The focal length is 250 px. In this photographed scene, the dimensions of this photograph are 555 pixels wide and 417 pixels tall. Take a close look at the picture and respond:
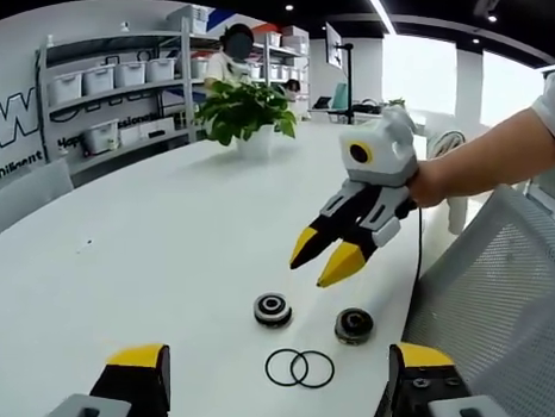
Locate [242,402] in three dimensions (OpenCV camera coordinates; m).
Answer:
(-0.036, 0.180, 0.185)

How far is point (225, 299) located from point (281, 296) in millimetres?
78

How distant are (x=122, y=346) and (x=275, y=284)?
226 millimetres

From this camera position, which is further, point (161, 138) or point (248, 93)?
point (161, 138)

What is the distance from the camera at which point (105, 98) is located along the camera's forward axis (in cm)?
177.1

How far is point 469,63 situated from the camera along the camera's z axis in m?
3.318

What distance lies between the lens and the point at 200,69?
2.364 meters

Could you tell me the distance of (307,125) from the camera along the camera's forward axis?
1690mm

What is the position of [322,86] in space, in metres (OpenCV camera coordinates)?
(0.908, -2.622, 4.883)

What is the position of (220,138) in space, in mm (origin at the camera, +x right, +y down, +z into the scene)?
(-206, -255, 878)

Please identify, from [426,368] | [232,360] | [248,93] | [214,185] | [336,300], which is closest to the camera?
[426,368]

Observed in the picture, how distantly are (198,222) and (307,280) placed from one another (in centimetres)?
27.7

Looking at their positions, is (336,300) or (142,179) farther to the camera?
(142,179)

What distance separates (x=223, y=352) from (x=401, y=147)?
0.289m

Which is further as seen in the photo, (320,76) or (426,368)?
(320,76)

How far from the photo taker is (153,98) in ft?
8.284

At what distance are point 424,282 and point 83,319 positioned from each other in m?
0.508

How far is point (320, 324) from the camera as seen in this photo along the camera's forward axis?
26.7 cm

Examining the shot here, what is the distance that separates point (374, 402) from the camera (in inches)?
6.76

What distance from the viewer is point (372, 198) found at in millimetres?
276

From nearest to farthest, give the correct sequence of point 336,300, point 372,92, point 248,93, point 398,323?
point 398,323
point 336,300
point 248,93
point 372,92

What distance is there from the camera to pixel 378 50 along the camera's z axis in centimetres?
428.6

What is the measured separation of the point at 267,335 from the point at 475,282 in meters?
0.245
